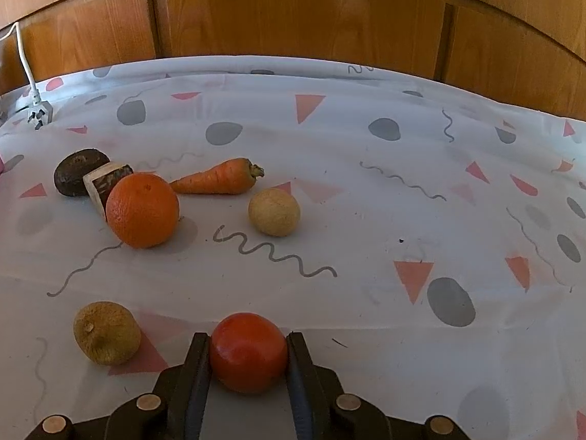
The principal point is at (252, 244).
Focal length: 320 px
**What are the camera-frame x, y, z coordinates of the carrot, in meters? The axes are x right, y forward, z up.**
[-0.006, 0.182, 0.048]

